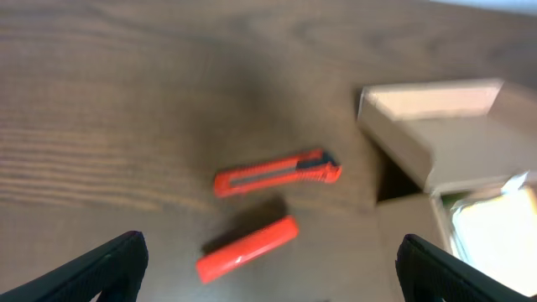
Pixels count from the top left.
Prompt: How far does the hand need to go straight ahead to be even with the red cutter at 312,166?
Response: roughly 20.6 cm

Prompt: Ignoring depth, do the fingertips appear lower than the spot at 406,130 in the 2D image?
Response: yes

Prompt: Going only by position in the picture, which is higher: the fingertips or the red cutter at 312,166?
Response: the red cutter at 312,166

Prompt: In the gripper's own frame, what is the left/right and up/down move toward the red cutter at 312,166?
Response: right by 4.9 cm, down by 8.2 cm

